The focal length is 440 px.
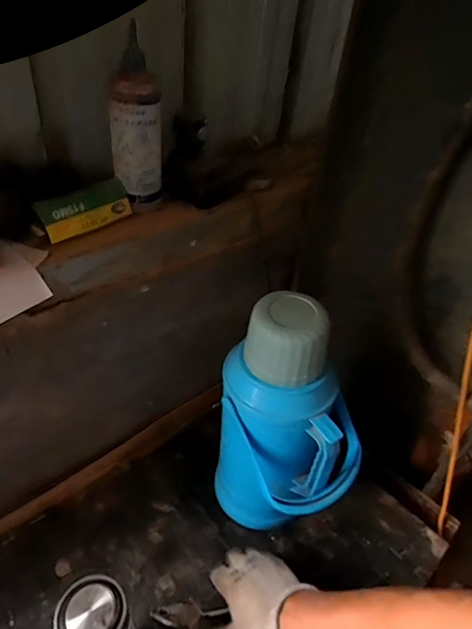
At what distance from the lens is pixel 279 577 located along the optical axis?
1.750 feet

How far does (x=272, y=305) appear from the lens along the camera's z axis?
510 millimetres

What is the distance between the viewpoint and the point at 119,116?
20.48 inches

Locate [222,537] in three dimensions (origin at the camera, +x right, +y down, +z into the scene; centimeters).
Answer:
(-2.2, 34.6, 68.3)

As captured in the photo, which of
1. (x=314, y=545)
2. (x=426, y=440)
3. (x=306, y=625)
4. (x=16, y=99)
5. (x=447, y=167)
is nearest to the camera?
(x=306, y=625)

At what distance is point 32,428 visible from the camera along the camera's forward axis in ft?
2.072

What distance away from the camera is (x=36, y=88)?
1.793 ft

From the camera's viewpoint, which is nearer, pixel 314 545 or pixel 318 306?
pixel 318 306

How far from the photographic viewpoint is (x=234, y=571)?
554 mm

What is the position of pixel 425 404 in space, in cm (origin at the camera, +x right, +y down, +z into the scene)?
(34.1, 16.2, 79.3)

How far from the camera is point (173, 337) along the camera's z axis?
704mm

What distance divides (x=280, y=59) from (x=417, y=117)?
0.270 metres

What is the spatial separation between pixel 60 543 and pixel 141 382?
0.855 feet

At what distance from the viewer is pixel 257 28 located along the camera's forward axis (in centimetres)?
68.0

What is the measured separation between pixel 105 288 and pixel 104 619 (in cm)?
36.2

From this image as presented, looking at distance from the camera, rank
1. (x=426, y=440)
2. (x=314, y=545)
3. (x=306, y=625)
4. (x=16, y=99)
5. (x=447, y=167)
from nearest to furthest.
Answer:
1. (x=306, y=625)
2. (x=16, y=99)
3. (x=447, y=167)
4. (x=314, y=545)
5. (x=426, y=440)

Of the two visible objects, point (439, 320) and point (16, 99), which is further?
point (439, 320)

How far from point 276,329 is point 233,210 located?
0.230 metres

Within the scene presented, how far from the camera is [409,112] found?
61.4 centimetres

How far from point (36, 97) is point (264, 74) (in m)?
0.370

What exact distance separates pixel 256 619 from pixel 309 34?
863 mm

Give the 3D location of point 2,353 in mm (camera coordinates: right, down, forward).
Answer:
(-271, 46, 512)

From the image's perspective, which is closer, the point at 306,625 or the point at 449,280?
the point at 306,625
